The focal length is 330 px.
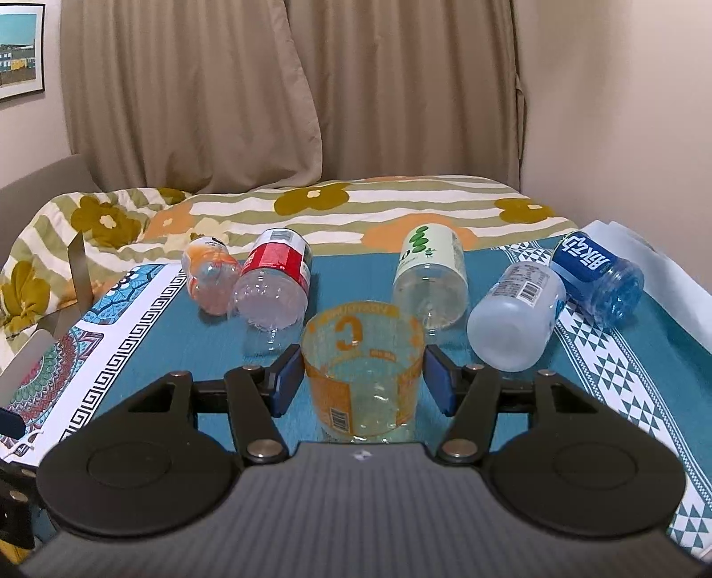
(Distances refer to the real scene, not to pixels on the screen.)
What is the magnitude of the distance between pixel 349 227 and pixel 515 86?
0.99 metres

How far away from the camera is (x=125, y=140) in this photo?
120.3 centimetres

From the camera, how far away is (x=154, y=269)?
408 mm

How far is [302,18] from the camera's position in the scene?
3.373ft

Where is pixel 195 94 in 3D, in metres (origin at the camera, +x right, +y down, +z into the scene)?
(-0.745, -0.799, 1.202)

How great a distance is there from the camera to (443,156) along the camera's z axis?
1.41 m

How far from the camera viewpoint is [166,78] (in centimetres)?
111.1

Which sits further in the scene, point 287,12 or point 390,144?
point 390,144

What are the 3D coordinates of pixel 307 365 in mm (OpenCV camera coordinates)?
(-21, 36, 124)

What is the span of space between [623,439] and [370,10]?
5.001ft

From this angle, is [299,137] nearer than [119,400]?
No

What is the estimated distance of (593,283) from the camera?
233mm

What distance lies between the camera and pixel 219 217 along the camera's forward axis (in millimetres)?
1083

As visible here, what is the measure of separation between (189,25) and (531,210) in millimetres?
1567

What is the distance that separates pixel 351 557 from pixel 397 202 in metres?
1.04

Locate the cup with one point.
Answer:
(363, 369)

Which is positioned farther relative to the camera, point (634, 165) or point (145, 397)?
point (634, 165)

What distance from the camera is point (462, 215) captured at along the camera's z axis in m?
0.94
